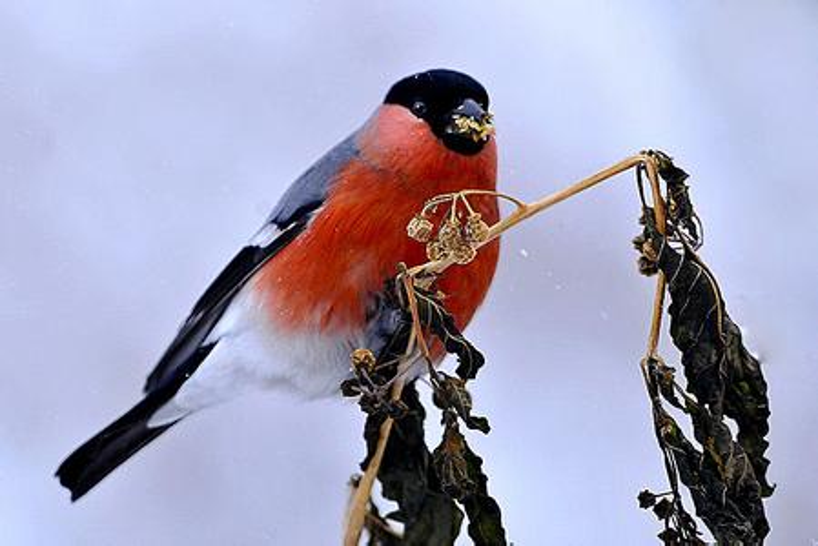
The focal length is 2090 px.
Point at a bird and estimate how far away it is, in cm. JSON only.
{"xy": [319, 270], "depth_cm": 52.4}
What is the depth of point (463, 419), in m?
0.38
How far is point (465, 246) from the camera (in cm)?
38.6
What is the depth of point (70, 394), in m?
0.69
